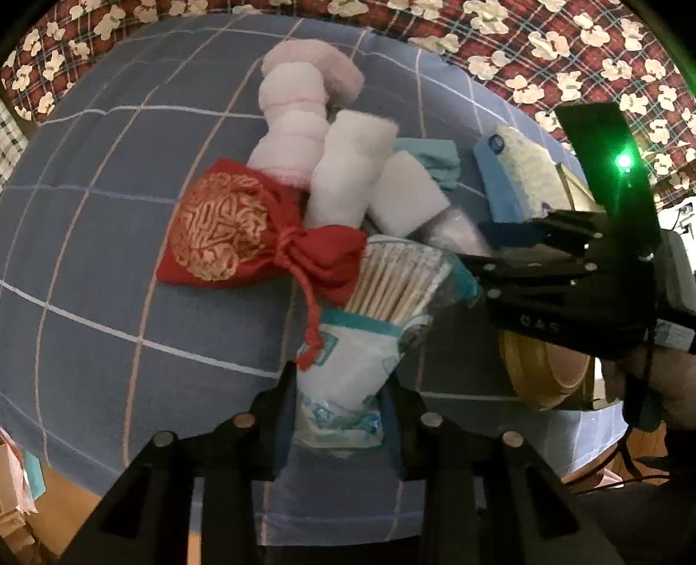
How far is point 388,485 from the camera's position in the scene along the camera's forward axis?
143mm

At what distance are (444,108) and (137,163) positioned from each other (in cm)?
31.7

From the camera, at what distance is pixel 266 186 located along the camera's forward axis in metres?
0.128

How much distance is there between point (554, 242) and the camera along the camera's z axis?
152 millimetres

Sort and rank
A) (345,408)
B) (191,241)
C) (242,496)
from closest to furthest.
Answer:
(242,496) < (345,408) < (191,241)

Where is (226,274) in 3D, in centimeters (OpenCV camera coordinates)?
(-5.6, -0.4, 11.8)

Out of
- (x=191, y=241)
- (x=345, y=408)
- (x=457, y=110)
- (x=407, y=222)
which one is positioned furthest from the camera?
(x=457, y=110)

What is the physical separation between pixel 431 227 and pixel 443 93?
0.765 feet

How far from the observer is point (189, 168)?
0.158m

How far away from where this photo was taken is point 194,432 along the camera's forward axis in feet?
0.394

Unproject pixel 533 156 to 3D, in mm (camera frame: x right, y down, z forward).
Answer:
(182, -125, 201)

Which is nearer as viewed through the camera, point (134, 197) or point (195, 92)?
point (134, 197)

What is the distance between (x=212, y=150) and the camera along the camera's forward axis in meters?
0.166

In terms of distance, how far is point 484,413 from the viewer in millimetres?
177

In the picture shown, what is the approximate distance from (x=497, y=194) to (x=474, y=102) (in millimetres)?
195

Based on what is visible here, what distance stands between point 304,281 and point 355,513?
154mm

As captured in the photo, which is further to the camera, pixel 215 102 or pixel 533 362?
pixel 215 102

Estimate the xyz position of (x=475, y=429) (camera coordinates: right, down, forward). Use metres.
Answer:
(0.100, 0.111, 0.172)

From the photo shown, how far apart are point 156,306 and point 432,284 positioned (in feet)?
0.489

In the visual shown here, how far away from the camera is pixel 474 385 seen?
180 mm

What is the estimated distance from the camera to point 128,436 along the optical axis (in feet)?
0.341

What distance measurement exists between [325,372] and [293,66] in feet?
0.594
